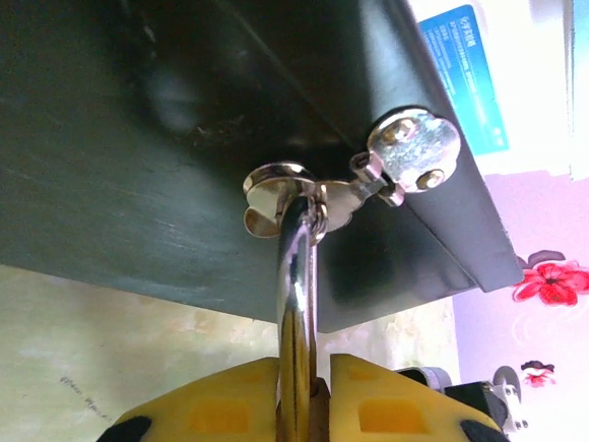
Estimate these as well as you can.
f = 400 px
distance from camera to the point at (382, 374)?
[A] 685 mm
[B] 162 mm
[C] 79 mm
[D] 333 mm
[C] 79 mm

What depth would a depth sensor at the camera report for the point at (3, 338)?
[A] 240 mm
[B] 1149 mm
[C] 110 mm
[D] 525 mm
[C] 110 mm

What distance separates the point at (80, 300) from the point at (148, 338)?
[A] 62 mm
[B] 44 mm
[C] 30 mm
[C] 30 mm

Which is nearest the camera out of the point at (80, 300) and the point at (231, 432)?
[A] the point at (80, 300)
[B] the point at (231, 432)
[B] the point at (231, 432)

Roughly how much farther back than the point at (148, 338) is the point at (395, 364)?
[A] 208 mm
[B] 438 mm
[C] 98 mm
[A] 208 mm

